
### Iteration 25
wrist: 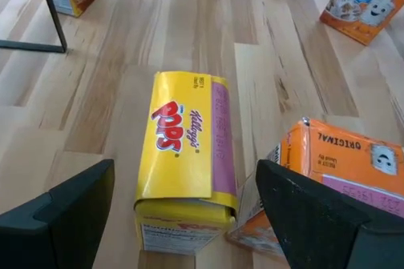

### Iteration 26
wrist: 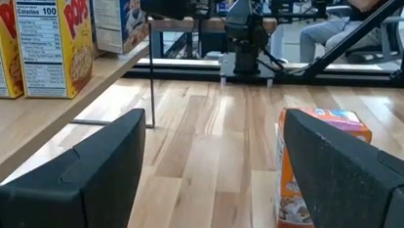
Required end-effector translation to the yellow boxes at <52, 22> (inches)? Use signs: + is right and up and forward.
-4.9, +0.1, +6.3
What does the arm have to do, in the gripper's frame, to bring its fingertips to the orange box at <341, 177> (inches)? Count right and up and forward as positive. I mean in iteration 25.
+2.5, +0.0, -0.1
